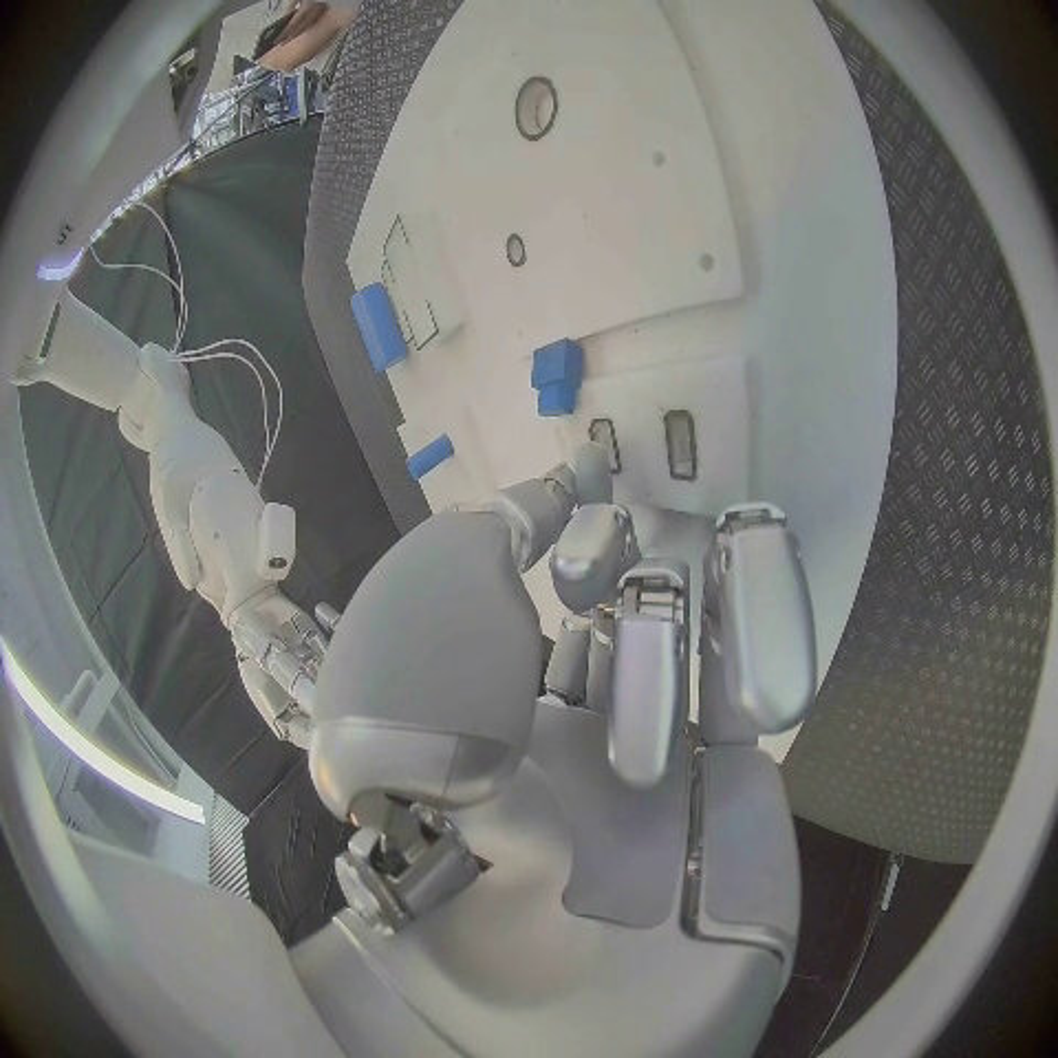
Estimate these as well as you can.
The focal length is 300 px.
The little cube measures 23 millimetres across.
